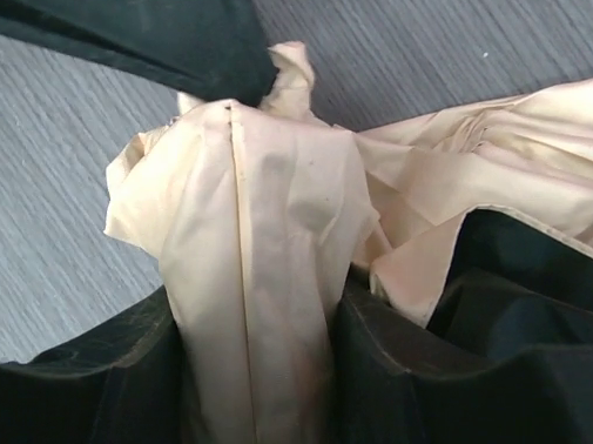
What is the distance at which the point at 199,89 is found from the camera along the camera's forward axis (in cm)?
9.9

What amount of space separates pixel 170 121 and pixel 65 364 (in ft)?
0.341

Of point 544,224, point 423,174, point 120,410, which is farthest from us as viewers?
point 423,174

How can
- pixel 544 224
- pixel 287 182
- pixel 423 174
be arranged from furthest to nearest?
pixel 423 174
pixel 544 224
pixel 287 182

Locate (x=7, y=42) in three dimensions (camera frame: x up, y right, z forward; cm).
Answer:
(6.5, -10.4, 15.9)

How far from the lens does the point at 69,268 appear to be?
16.6 centimetres

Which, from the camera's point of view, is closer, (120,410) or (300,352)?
(120,410)

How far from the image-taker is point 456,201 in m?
0.128

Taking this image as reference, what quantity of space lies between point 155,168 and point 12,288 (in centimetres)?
11.6

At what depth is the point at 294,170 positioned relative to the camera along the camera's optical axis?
3.59 inches

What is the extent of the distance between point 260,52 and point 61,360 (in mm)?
72

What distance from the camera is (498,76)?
0.481 feet

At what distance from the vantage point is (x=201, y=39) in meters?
0.093

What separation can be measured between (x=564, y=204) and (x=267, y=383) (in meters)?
0.088

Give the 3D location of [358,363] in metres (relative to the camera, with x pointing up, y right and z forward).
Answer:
(-0.028, 0.012, 0.093)

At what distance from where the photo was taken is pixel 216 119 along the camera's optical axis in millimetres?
87

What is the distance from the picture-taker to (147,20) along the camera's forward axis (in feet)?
0.289

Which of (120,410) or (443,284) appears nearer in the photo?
(120,410)

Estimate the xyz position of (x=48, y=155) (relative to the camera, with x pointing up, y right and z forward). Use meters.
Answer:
(0.024, -0.090, 0.162)

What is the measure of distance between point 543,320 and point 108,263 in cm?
13.7

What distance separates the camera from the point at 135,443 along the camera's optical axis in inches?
3.00

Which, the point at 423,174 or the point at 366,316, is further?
the point at 423,174

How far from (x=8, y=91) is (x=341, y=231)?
5.43 inches
